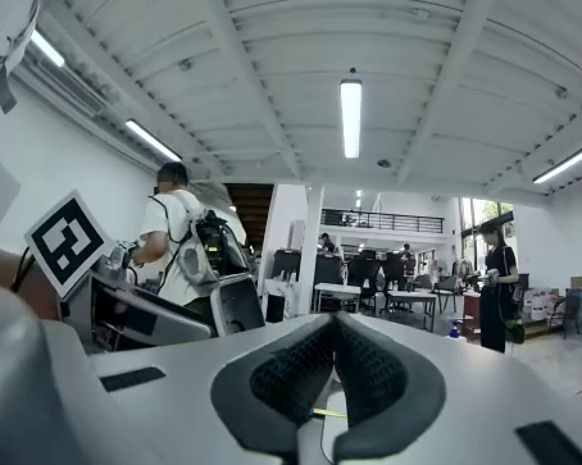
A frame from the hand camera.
the surface at (446, 167) depth from viewpoint = 8 feet
the surface at (295, 220) → the surface at (446, 167) length = 12 feet
Euclidean the surface at (327, 86)–the surface at (400, 87) = 3 feet
camera depth of the surface at (285, 260) = 13 feet
sensor-to-surface at (295, 220) distance = 17 feet
the surface at (254, 137) observed depth = 10 feet
